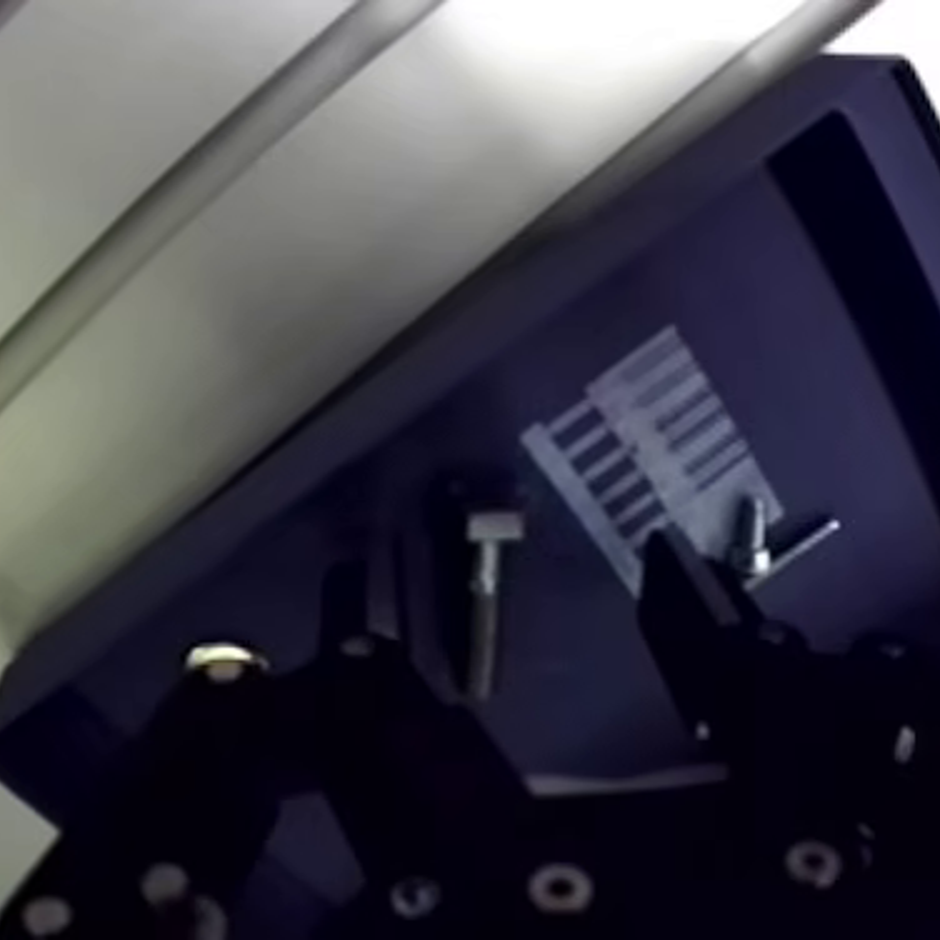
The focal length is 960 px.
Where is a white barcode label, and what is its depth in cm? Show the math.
Pixel: (643, 456)
Opposite edges: (579, 519), (728, 418)
Size in the image = √((728 - 579)² + (519 - 418)²) = 180 px
True size ≈ 3.5 cm
Distance from the camera = focal length · true size / size in the image = 960 · 3.5 / 180 = 18.7 cm
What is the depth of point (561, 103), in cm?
15.8
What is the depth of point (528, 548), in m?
0.185
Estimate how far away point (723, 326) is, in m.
0.168
